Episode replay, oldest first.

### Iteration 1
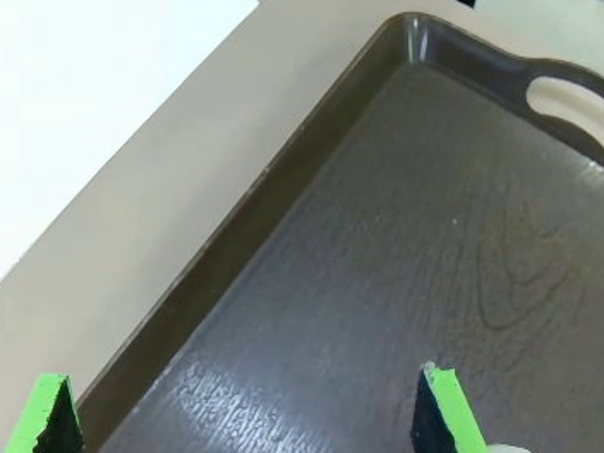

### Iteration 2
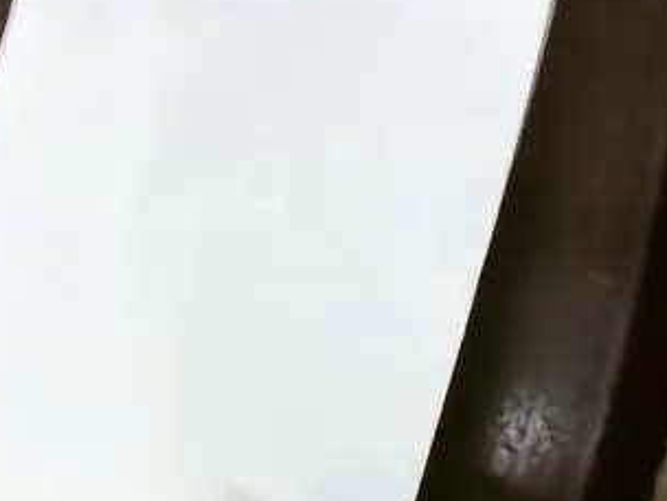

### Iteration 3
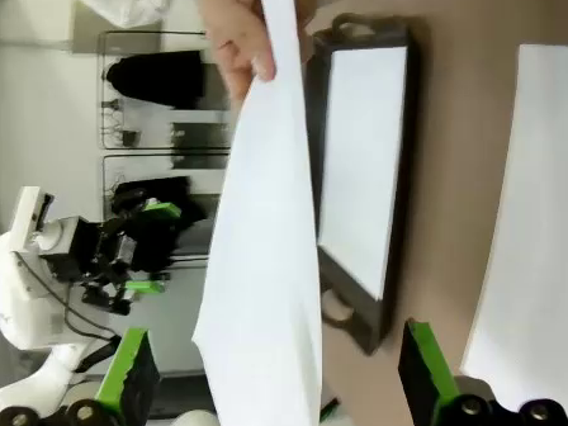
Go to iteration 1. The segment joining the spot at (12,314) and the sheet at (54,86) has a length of 0.171 metres.
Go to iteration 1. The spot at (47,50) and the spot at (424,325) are 0.337 metres apart.
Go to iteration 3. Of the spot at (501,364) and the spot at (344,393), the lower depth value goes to the spot at (501,364).
